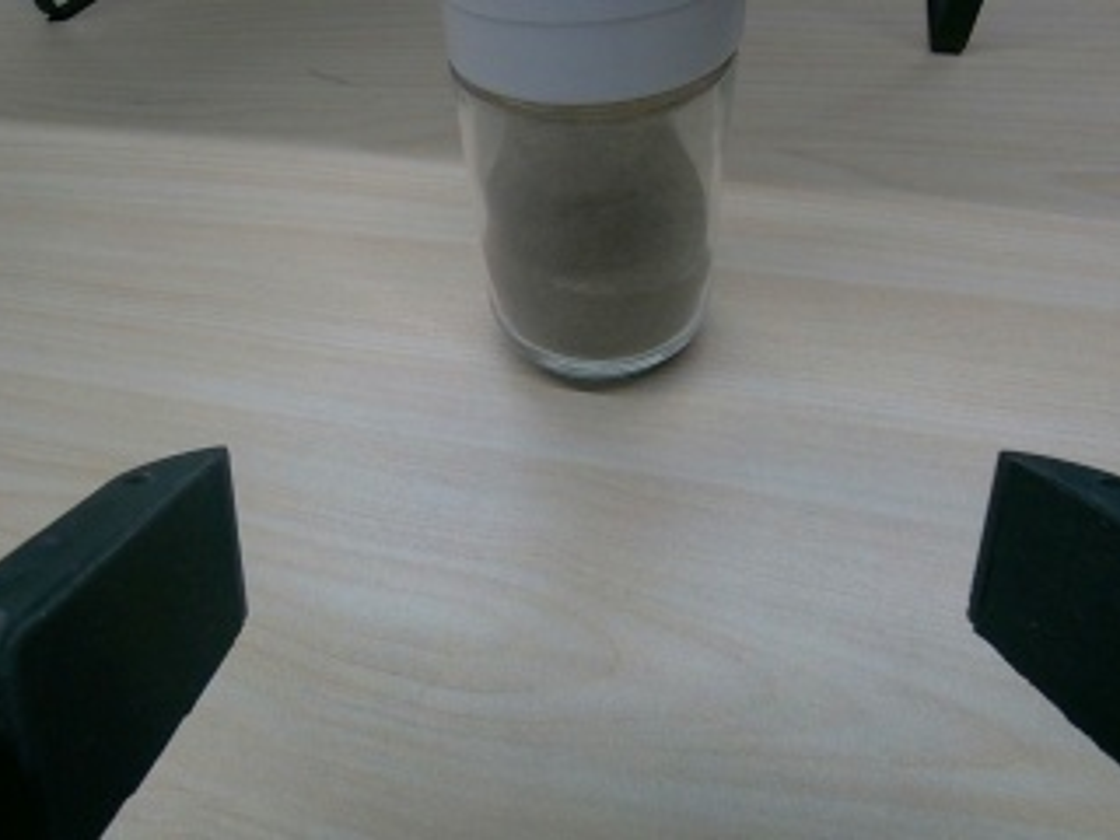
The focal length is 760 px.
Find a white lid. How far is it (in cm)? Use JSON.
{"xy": [544, 50], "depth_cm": 13.2}
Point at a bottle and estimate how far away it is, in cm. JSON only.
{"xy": [589, 78], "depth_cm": 13.4}
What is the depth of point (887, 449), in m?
0.18
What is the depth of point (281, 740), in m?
0.15
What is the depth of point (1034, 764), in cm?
13.3
